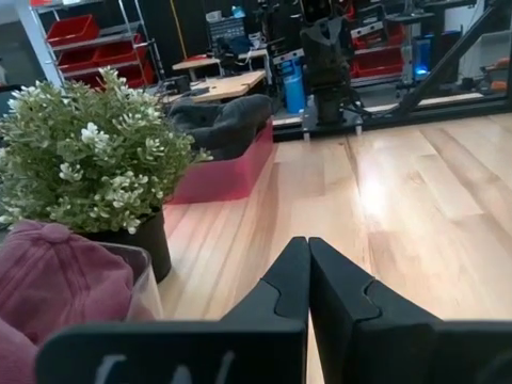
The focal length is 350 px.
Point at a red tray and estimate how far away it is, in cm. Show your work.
Position in the image: (216, 180)
Opposite edges: (220, 161), (242, 198)
Size in pixels = sqrt((242 - 220)^2 + (198 - 161)^2) = 43 px
Real size: about 6.7 cm
Distance = focal length * real size / size in pixels = 350 * 6.7 / 43 = 54.5 cm
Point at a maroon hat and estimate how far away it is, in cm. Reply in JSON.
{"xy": [57, 283], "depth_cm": 22.6}
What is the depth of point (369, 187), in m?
0.496
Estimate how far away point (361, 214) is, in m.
0.435
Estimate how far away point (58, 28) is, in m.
4.491
